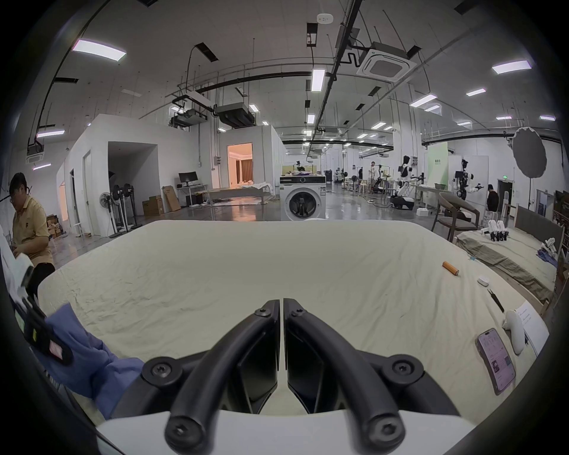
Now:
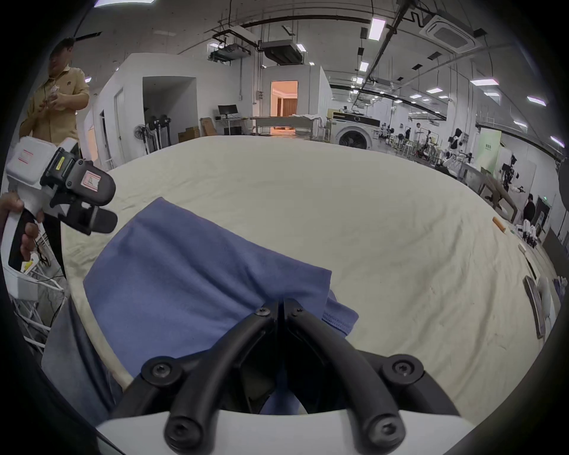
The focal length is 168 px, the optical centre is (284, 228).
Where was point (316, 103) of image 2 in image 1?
[270, 163]
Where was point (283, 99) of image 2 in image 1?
[241, 161]
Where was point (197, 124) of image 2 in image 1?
[160, 193]
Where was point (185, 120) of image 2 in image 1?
[149, 187]
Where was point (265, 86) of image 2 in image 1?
[222, 151]
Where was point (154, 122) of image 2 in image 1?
[117, 192]
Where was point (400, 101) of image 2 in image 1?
[349, 144]
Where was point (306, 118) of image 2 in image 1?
[255, 188]
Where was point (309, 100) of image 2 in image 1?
[264, 160]
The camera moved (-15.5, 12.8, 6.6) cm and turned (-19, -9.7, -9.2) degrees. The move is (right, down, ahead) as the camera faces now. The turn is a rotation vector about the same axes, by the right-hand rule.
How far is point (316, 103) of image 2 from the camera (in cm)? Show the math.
Same point in image 1: (270, 163)
Lens distortion: too large to triangulate
Estimated depth ≈ 516.0 cm
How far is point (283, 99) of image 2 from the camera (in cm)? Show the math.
Same point in image 1: (241, 161)
Lens distortion: too large to triangulate
Estimated depth ≈ 584.0 cm
